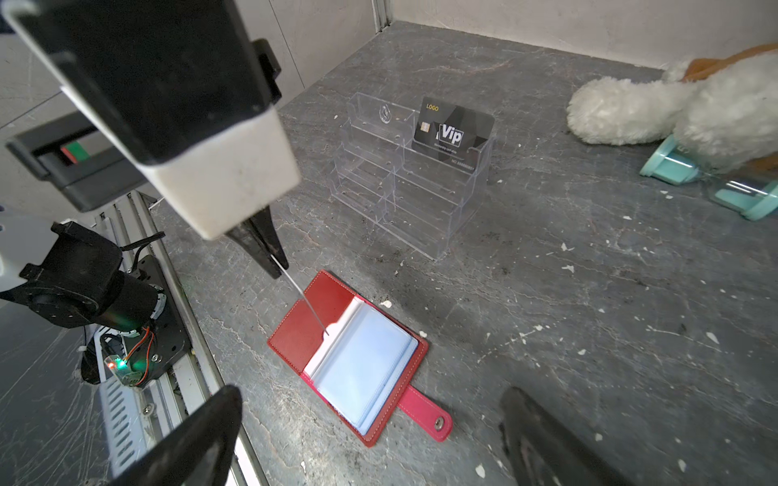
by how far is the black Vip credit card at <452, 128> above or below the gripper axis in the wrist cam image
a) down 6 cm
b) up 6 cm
b) up 6 cm
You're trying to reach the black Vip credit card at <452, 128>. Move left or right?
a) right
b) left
a) right
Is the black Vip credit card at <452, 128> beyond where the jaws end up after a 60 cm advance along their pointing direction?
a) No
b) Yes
a) No
